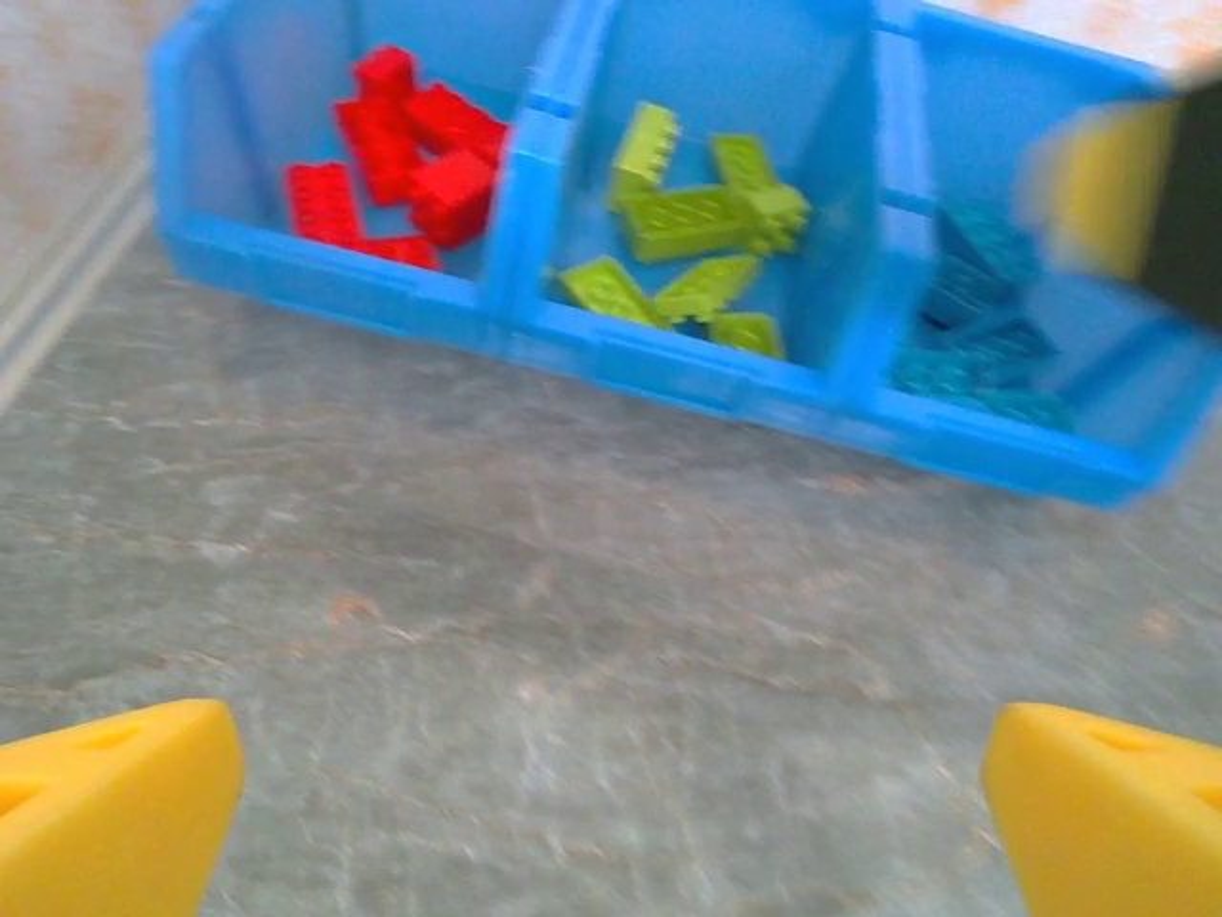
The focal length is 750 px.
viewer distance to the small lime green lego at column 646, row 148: 42.2 centimetres
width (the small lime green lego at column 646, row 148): 2.9 centimetres
